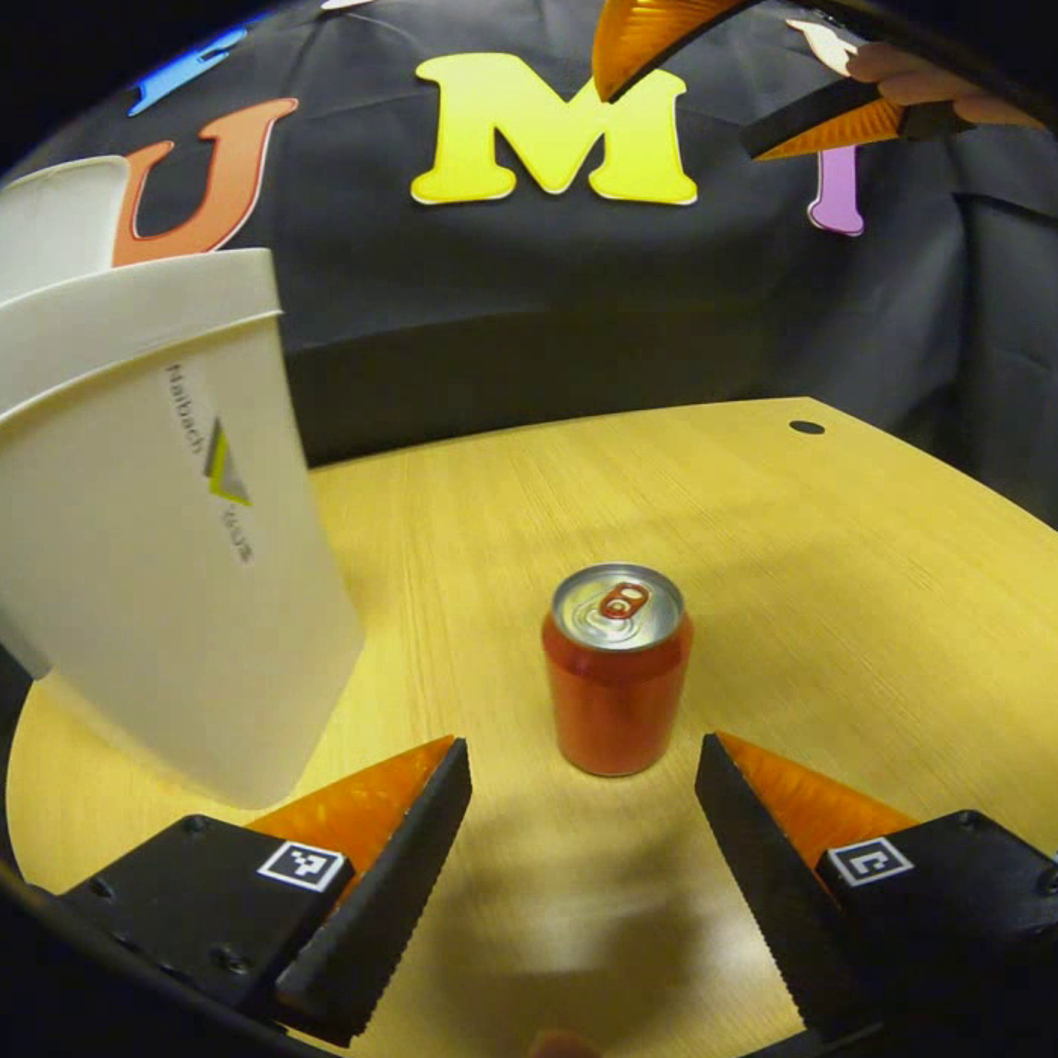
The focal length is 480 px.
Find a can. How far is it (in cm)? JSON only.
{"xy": [618, 668], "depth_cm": 16.3}
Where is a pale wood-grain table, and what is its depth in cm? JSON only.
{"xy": [911, 601], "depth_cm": 32.5}
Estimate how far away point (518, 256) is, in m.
0.434
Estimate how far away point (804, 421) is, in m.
0.640
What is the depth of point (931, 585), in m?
0.341
